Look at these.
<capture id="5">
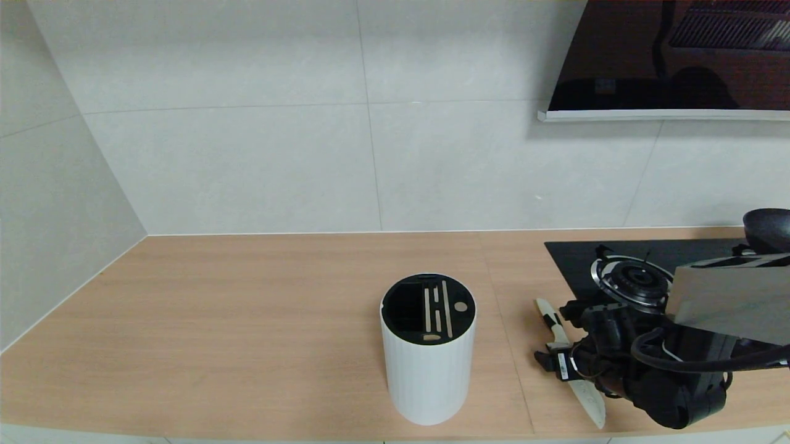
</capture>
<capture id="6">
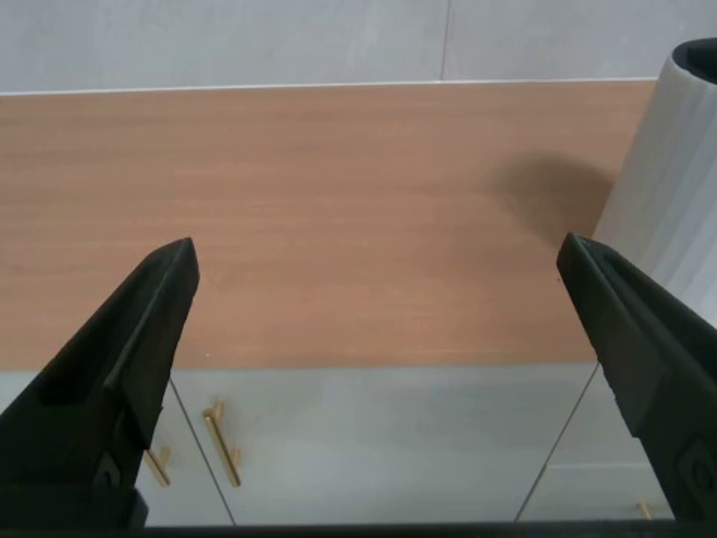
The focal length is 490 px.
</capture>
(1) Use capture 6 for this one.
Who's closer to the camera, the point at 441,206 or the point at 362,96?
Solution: The point at 441,206.
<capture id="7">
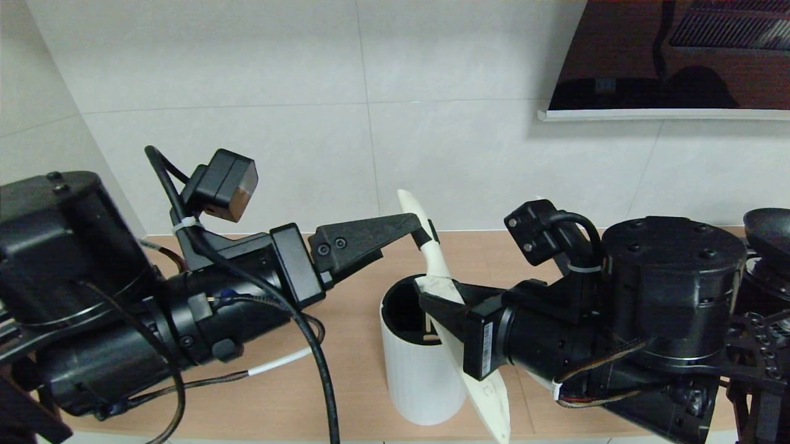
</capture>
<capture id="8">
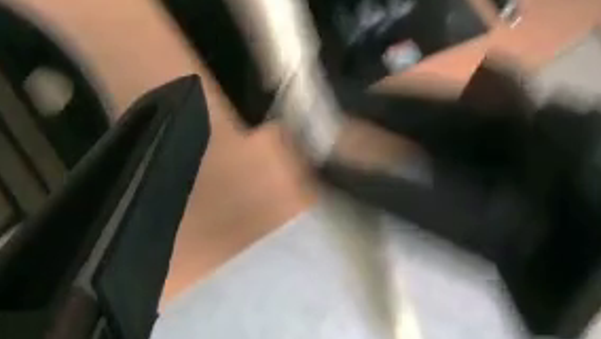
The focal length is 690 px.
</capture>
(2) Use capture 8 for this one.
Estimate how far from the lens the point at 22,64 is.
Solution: 303 millimetres.
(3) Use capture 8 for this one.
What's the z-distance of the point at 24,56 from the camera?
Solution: 306 millimetres.
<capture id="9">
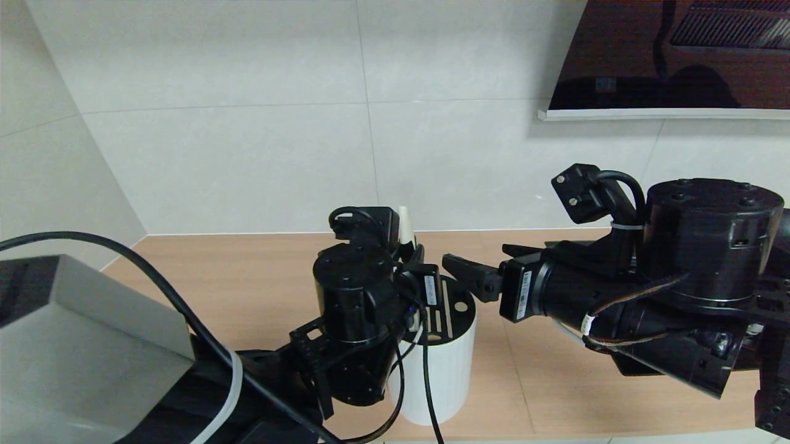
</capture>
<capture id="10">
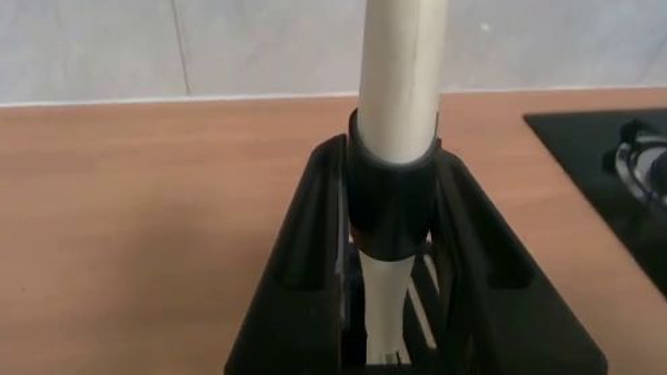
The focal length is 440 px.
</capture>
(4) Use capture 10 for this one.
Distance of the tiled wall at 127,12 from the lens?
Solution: 551 millimetres.
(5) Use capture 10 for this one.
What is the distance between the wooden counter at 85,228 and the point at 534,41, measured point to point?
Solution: 697 millimetres.
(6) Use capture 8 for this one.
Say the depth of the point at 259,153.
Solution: 668 millimetres.
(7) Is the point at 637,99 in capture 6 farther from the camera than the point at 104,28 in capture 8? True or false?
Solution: True.
